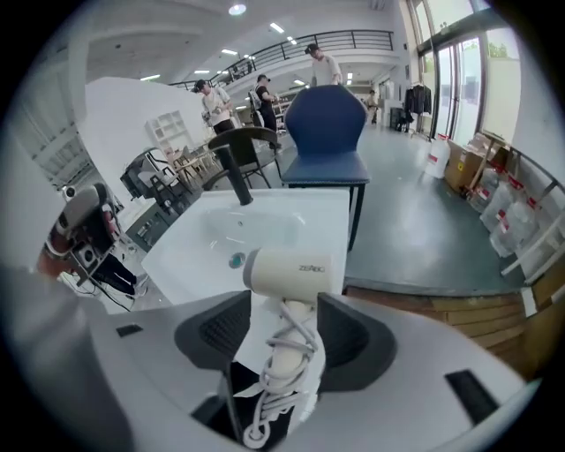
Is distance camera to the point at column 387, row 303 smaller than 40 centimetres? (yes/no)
No.
